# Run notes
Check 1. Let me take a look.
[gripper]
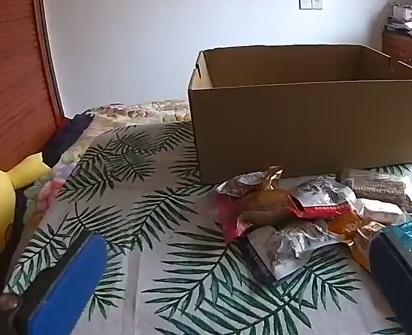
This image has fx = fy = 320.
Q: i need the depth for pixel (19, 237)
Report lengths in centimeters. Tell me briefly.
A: I'd say 62.4 cm.
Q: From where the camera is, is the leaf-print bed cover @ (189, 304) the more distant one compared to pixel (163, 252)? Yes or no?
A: no
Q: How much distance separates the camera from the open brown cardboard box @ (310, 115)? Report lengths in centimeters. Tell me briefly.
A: Roughly 33.2 cm from the viewpoint.
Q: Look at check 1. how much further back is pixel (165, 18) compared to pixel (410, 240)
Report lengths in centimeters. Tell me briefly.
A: Depth difference is 173.1 cm.
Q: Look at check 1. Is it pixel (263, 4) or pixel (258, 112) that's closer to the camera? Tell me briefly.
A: Pixel (258, 112) is closest.
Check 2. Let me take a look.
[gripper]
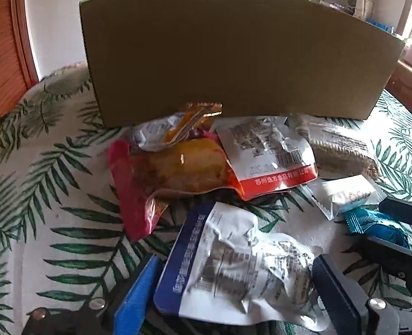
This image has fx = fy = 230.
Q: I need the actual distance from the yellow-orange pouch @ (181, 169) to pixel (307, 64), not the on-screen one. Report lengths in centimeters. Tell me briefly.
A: About 14.7 cm apart.
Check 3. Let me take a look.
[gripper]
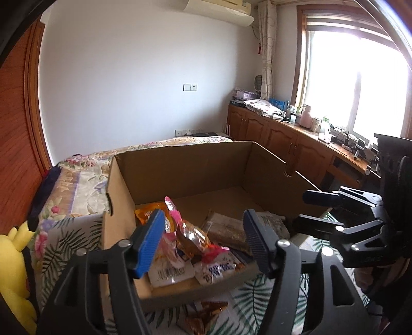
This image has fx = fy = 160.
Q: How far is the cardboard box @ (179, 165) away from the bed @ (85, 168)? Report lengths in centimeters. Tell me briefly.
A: About 87.7 cm, straight-line.
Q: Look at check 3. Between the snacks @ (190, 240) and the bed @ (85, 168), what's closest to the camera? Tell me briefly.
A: Closer: the snacks
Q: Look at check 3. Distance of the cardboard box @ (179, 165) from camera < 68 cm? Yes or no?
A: yes
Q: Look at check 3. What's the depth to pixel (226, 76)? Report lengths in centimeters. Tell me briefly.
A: Around 183.6 cm.
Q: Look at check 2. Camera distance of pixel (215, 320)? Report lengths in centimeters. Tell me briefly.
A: 8.2 cm or so.
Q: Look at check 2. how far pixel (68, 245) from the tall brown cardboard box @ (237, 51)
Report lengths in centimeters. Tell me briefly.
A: Best guess: 18.3 cm.
